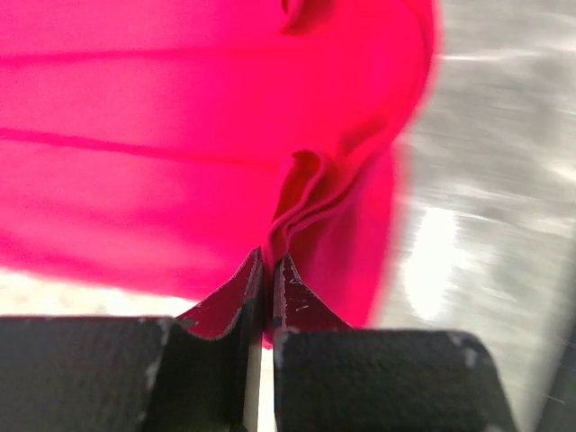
Input: In this image, which is closer: point [222, 262] or point [311, 181]?
Output: point [311, 181]
Input: Depth-wise, point [67, 394] or point [269, 78]: which comes first?
Output: point [67, 394]
Input: Checking: how far is point [445, 220] from my camera right now?
Output: roughly 19.5 centimeters
